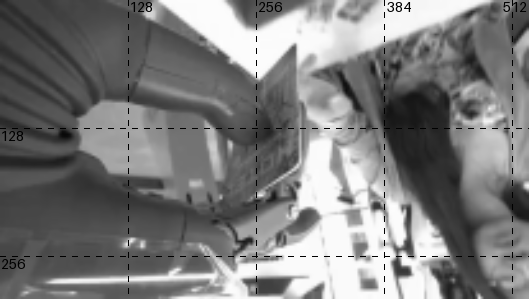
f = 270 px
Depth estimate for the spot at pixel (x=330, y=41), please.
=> ~51.4 cm
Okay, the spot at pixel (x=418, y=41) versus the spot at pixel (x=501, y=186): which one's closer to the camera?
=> The spot at pixel (x=501, y=186)
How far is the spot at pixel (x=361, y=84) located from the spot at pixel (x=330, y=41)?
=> ~22.2 cm
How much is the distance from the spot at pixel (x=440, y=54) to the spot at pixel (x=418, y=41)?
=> ~6.2 cm
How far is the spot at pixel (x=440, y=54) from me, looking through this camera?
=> ~66.5 cm
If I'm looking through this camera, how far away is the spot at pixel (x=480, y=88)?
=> ~61.1 cm
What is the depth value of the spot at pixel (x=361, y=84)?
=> ~69.4 cm
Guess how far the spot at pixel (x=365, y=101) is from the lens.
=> ~69.2 cm
